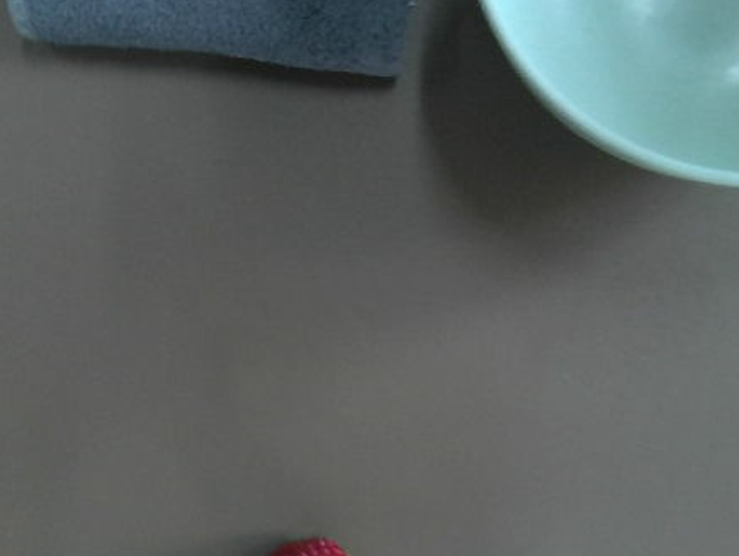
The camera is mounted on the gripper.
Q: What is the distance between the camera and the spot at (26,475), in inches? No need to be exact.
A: 10 inches
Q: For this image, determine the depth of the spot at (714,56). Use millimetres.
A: 231 millimetres
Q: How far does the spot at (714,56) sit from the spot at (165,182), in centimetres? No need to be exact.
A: 17 centimetres
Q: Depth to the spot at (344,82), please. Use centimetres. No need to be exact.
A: 24 centimetres
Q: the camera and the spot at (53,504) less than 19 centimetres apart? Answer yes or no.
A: no
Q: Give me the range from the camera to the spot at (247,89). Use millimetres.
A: 247 millimetres
